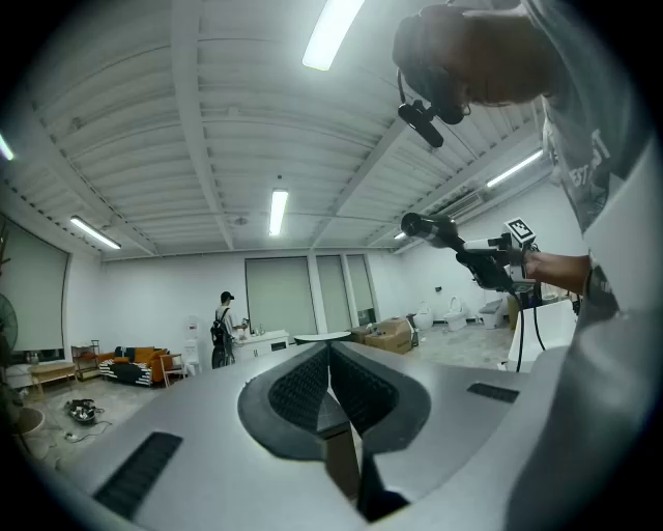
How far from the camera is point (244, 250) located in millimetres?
3273

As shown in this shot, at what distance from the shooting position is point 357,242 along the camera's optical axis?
14.940ft

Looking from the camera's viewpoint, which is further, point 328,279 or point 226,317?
point 328,279

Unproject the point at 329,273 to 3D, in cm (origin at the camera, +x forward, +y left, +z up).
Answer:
(427.8, -3.2, -20.0)

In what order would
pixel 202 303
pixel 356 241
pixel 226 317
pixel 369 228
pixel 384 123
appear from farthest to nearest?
pixel 356 241
pixel 369 228
pixel 202 303
pixel 226 317
pixel 384 123

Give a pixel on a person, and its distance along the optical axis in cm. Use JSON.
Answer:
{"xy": [222, 326], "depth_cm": 204.5}

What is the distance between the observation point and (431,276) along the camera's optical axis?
13.985 ft

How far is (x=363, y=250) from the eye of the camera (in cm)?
486.2

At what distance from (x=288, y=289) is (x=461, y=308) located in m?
4.35

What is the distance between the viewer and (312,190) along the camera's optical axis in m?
2.20

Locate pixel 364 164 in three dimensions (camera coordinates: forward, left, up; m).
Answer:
(1.792, -0.458, 1.318)

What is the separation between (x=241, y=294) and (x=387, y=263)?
174.38 inches

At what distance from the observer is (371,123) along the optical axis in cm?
126.6

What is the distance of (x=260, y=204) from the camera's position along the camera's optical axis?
226.3 cm

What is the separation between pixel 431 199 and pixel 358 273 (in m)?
2.79

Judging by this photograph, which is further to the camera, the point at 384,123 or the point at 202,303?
the point at 202,303

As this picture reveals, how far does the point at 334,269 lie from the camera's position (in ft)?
14.31

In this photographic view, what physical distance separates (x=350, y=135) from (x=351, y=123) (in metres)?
0.14
